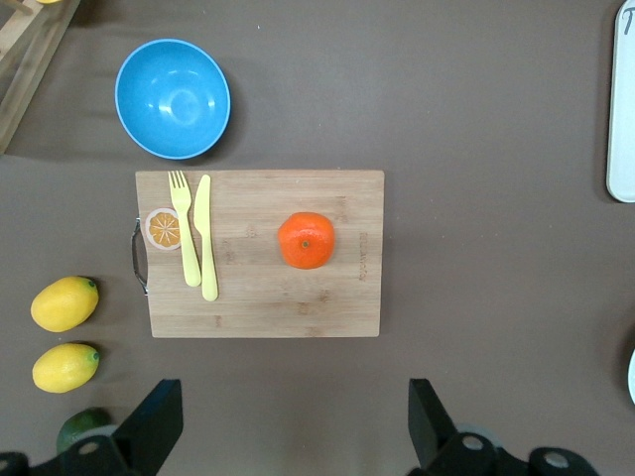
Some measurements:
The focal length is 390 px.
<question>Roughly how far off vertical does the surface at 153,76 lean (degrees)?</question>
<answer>47 degrees</answer>
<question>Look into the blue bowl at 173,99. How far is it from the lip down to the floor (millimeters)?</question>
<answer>41 millimetres</answer>
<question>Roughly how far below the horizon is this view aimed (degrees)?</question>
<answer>79 degrees</answer>
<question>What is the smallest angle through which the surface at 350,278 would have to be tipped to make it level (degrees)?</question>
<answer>1 degree</answer>
